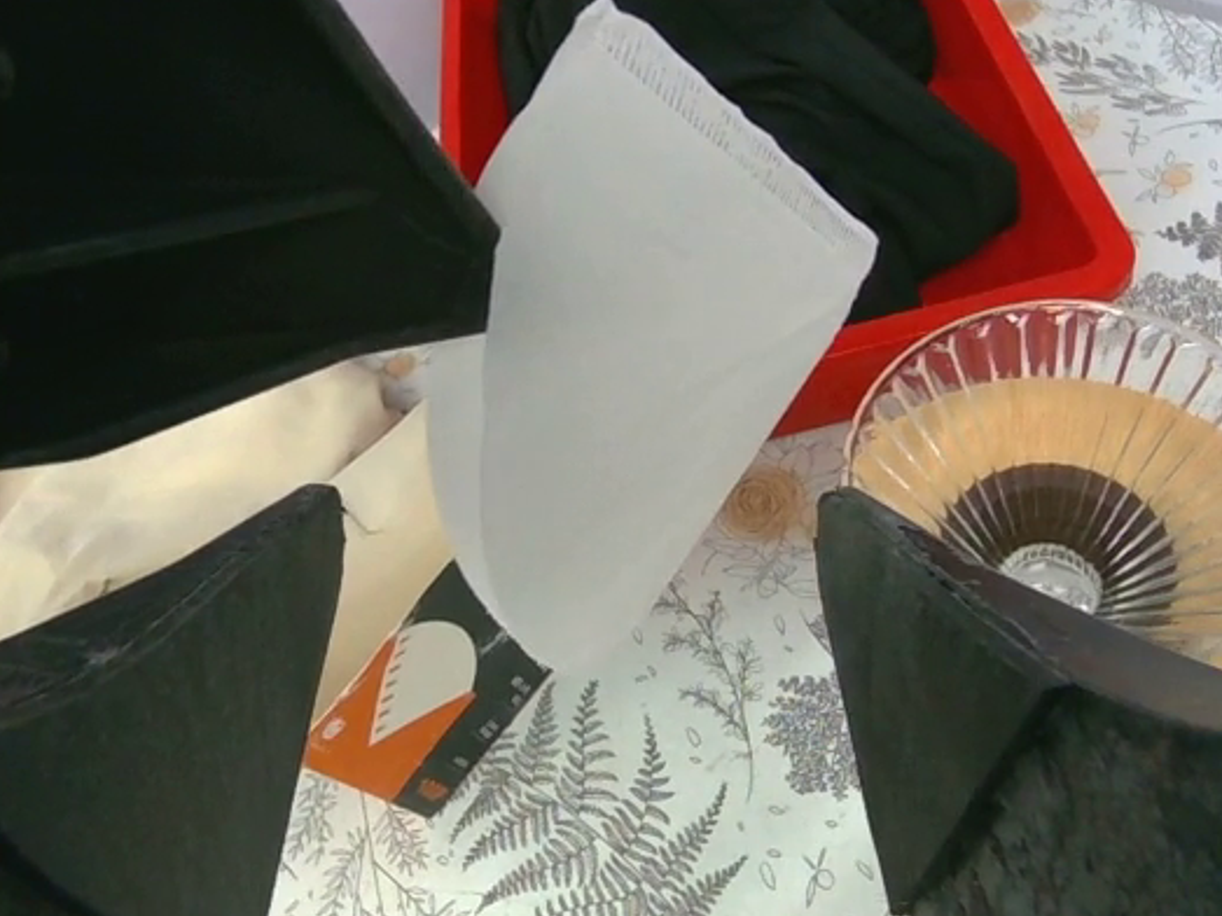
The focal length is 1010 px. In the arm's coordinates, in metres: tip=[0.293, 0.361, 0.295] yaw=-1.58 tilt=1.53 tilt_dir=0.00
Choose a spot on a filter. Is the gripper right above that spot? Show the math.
Filter: at (634, 379)
Where the gripper would land: (838, 892)
Error right in the image ≈ 0.011 m, ignoring height (the point only appears left of the landing spot because of the viewpoint)
Error up in the image ≈ 0.019 m
Image right, in the arm's axes = (cos(yaw), sin(yaw)) = (cos(-1.58), sin(-1.58)) = (-0.009, -1.000)
Image up, in the arm's axes = (-sin(yaw), cos(yaw)) = (1.000, -0.009)
Move = error right × image right + error up × image up = 0.011 × (-0.009, -1.000) + 0.019 × (1.000, -0.009) = (0.019, -0.011) m
Target = tip + move = (0.293, 0.361) + (0.019, -0.011) = (0.312, 0.350) m
Distance to move = √(0.019² + (-0.011)²) = 0.022 m
Lined up (within 0.02 m)? 0.022 ≥ 0.02, so no
